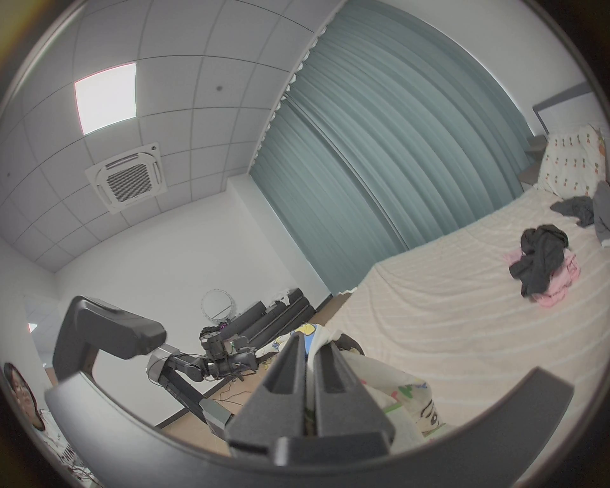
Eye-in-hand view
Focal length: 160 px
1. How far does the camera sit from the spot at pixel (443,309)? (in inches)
21.6 inches
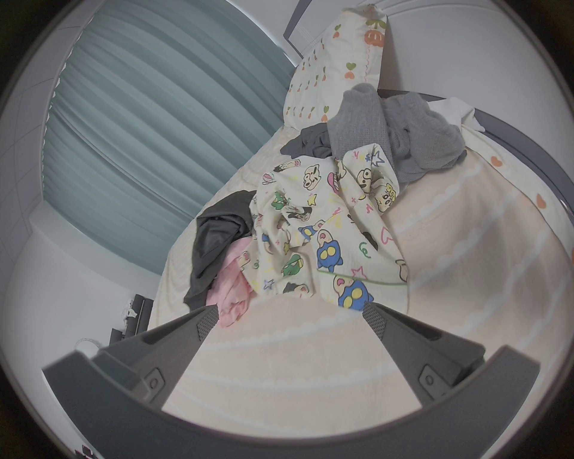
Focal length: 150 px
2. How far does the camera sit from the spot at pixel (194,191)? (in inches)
53.8 inches
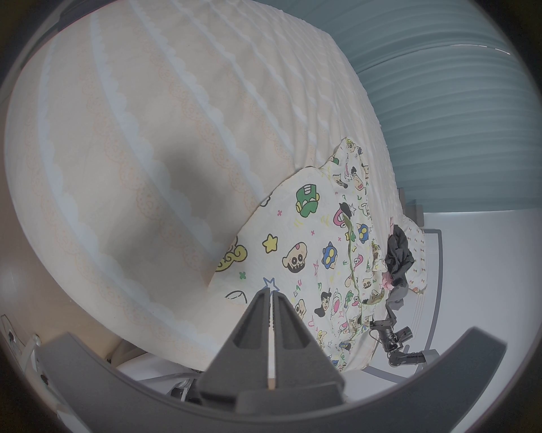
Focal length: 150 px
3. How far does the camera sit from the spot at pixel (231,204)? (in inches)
5.4 inches
